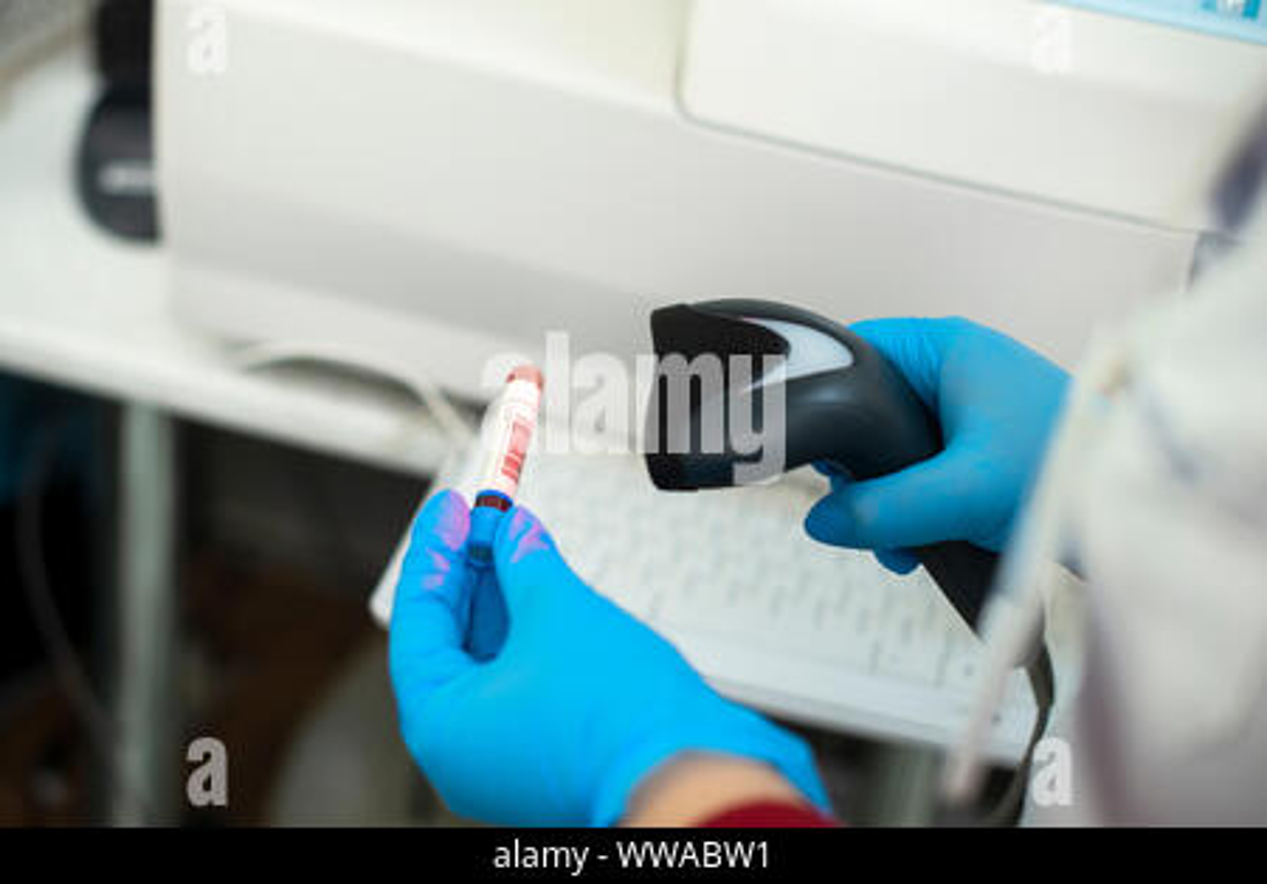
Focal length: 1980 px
How broad is the barcode scanner seen at (789, 415), in cm? Leave out the unit.
7.5
Give an estimate of the overall length of the barcode scanner seen at (789, 415). In cm, please. Leave out the unit.
16.9
Determine the physical width of the blue nitrile glove seen at (550, 685). In cm, please. Leave out the unit.
9.5
Please compute the straight-line distance between the barcode scanner seen at (789, 415) and the test tube seen at (502, 457). In cm, please. Leave out the unit.
12.2
